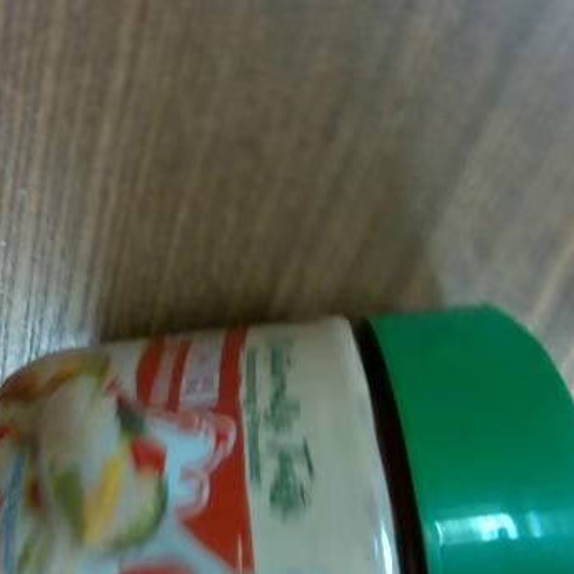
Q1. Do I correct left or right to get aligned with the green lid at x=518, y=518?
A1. right

